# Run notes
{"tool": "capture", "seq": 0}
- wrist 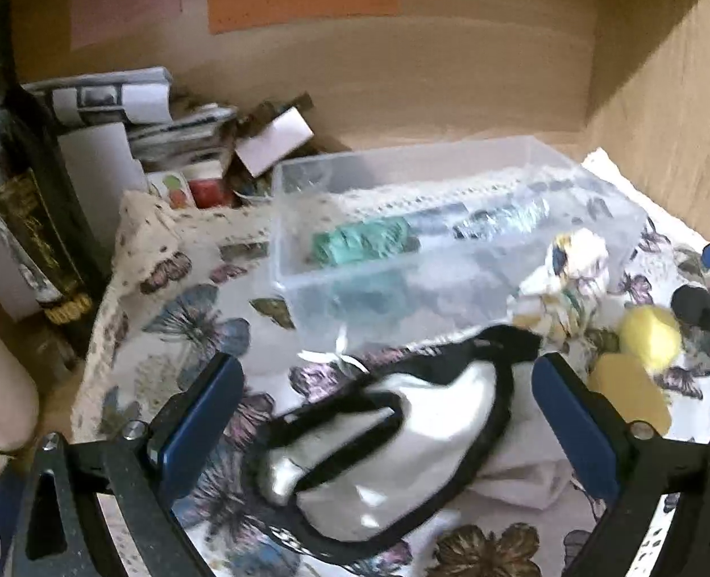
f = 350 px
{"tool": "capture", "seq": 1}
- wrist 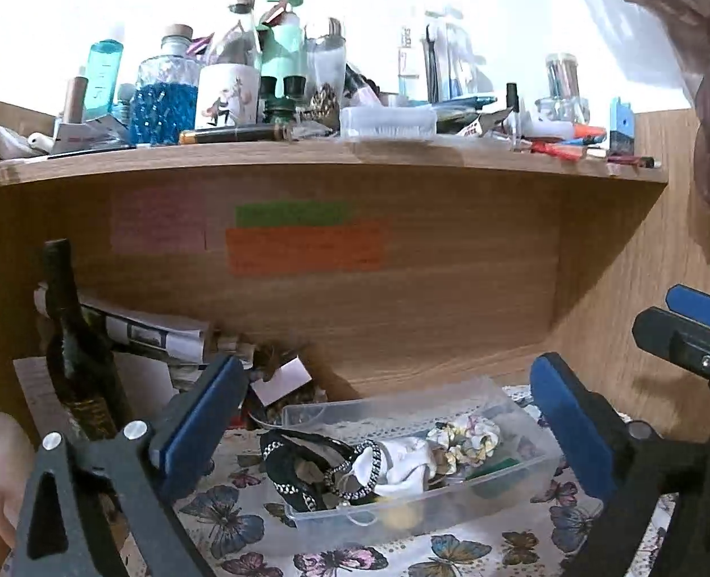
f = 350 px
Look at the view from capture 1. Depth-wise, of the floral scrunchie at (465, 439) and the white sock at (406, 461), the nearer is the white sock.
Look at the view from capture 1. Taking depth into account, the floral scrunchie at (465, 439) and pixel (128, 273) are 46.6 cm apart.
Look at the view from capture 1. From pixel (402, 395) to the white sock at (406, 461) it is 12.0 cm.
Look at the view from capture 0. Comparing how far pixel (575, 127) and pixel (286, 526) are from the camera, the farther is pixel (575, 127).
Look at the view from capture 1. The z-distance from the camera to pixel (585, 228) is 45.8 cm.
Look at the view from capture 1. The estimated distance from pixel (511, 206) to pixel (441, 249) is 13.5 cm.
